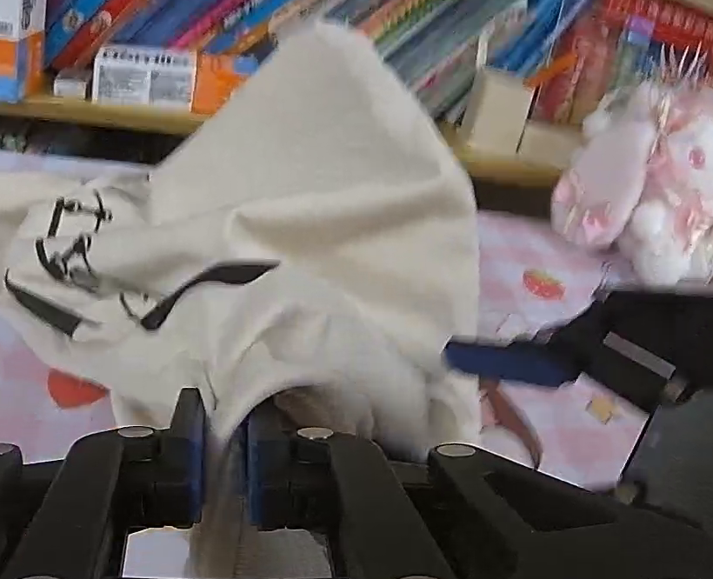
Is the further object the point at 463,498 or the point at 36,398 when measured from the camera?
the point at 36,398

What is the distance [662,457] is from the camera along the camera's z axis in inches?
6.87

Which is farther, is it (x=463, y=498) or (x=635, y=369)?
(x=635, y=369)

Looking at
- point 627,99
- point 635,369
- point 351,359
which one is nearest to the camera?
point 351,359

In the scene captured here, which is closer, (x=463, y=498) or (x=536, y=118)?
(x=463, y=498)

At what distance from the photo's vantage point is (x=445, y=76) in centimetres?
60.6

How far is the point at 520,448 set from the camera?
35.5cm

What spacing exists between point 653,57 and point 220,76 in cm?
45.4

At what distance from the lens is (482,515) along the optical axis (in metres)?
0.079

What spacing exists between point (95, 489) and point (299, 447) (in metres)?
0.037

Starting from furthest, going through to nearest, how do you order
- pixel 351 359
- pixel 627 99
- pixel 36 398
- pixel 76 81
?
pixel 627 99 → pixel 76 81 → pixel 36 398 → pixel 351 359

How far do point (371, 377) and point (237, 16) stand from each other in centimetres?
47.6

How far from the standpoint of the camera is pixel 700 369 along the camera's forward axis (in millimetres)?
190

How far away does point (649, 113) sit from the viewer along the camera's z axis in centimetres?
54.5

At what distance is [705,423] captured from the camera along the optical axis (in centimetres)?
17.5

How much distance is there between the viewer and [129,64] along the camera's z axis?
0.496m

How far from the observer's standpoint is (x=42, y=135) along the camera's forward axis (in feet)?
1.789

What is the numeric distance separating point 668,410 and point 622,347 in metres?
0.035

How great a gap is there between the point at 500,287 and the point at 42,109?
15.86 inches

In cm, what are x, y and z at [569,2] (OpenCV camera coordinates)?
(22.3, -27.7, 58.0)

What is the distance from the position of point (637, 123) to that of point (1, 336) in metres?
0.533

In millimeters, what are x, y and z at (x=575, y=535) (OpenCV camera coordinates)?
(28, 30, 73)

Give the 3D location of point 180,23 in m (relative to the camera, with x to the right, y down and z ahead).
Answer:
(-0.152, -0.239, 0.532)
